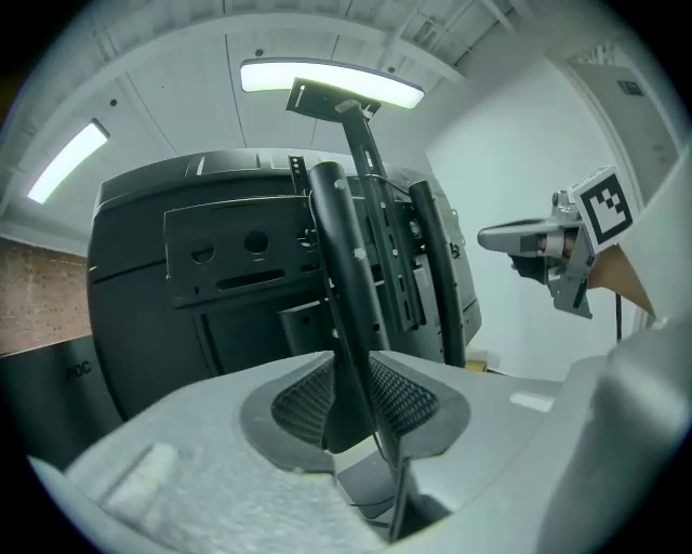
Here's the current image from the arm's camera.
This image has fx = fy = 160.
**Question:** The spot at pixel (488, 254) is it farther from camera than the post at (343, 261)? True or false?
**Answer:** True

